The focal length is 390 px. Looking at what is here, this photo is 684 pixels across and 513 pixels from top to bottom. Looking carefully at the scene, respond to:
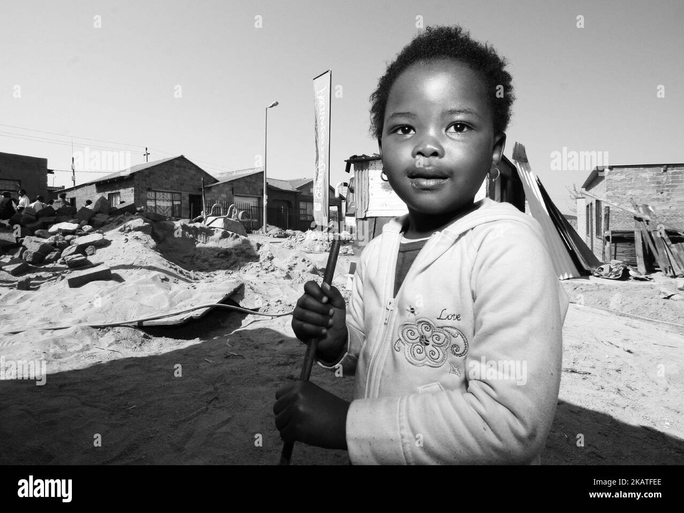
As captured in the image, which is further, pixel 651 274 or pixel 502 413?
pixel 651 274

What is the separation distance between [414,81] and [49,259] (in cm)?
846

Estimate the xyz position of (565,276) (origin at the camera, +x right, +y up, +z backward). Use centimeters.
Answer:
(497, -45, -861)

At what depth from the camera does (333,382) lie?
10.6 feet

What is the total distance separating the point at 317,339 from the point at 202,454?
1532 mm

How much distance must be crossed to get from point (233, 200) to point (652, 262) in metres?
21.5

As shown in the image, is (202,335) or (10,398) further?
(202,335)

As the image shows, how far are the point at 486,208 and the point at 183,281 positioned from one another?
6.26 metres

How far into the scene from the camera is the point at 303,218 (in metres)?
28.6

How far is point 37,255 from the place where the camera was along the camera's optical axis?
7120mm

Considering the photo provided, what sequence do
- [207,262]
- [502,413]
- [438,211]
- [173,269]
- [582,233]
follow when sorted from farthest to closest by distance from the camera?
1. [582,233]
2. [207,262]
3. [173,269]
4. [438,211]
5. [502,413]

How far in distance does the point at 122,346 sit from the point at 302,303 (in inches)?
154

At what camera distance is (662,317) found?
5883 mm

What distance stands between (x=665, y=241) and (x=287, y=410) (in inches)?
438

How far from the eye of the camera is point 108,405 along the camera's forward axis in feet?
8.97

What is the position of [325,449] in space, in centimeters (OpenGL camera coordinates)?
(-10, -114, -227)

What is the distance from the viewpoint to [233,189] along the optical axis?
976 inches

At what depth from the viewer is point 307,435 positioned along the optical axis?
2.65ft

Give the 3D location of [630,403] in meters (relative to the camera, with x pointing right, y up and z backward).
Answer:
(2.15, -1.10, -2.89)

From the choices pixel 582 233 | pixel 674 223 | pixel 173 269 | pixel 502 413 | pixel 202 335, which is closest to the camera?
pixel 502 413

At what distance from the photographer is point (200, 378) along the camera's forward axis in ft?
10.8

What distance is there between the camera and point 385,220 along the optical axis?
10.9 meters

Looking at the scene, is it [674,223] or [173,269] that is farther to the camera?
[674,223]
